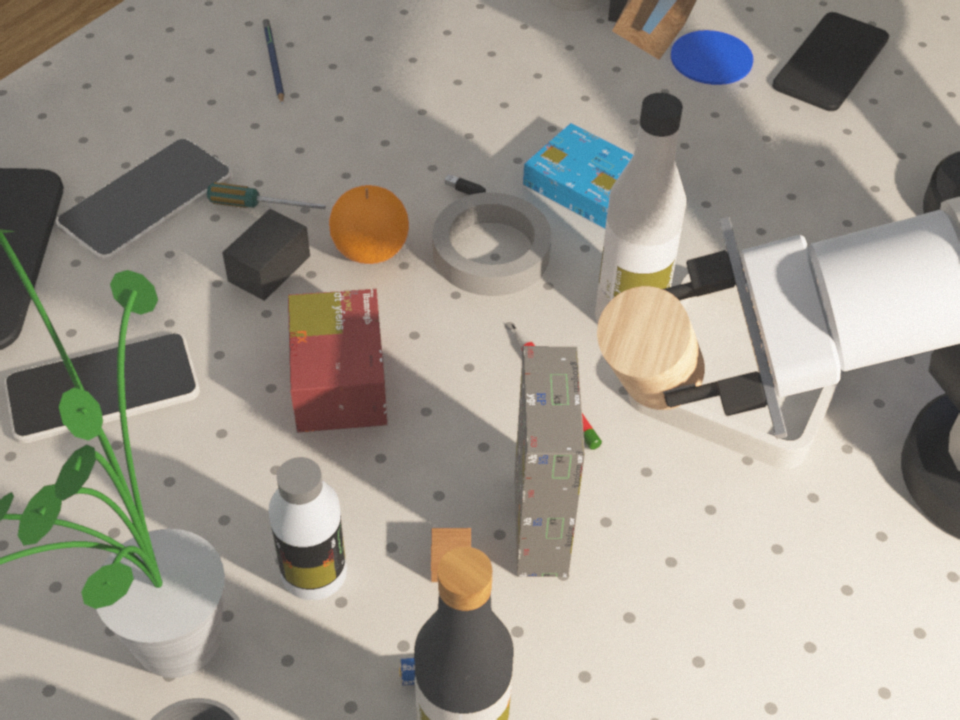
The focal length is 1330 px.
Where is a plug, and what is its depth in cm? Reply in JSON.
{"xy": [464, 185], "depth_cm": 123.3}
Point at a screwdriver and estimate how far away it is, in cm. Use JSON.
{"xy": [247, 197], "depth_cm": 121.0}
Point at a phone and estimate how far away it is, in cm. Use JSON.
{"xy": [142, 199], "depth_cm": 121.7}
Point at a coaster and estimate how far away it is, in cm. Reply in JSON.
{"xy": [712, 57], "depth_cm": 137.0}
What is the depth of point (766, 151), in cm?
128.6
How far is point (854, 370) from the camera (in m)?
1.11
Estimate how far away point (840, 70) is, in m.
1.35
